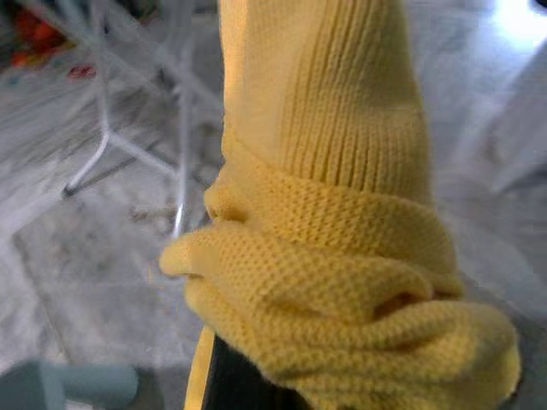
Looking through the camera, the surface at 72,209 is about one hundred three centimetres away.
From the camera's viewpoint, the closer of the surface at 168,325 and the yellow knit at pixel 343,214 is the yellow knit at pixel 343,214.
In terms of distance to the camera, between the surface at 97,189 and the surface at 388,37 the larger belongs to the surface at 97,189.
Of the surface at 38,318 and the surface at 355,344, nearest the camera position is the surface at 355,344.
The surface at 339,116 has a depth from the camera of six centimetres.
